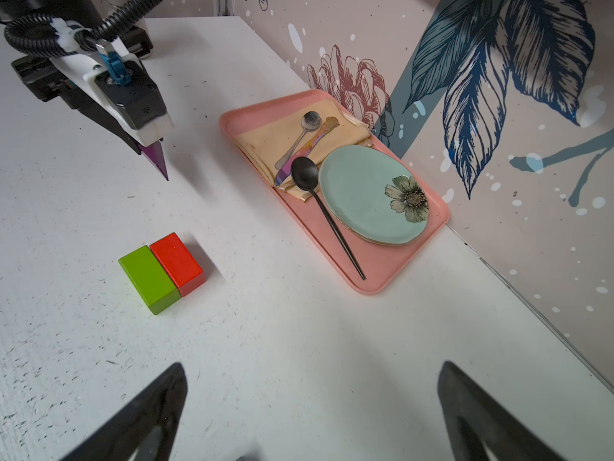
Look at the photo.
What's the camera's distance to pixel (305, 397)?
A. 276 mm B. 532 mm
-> A.
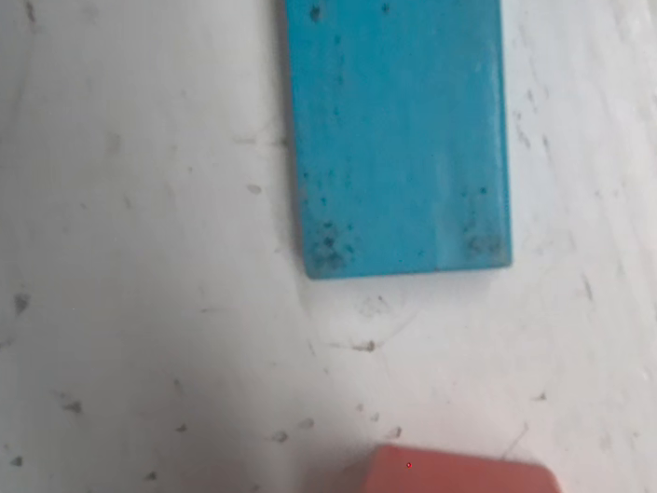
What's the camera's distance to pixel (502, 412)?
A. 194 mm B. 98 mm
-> B.
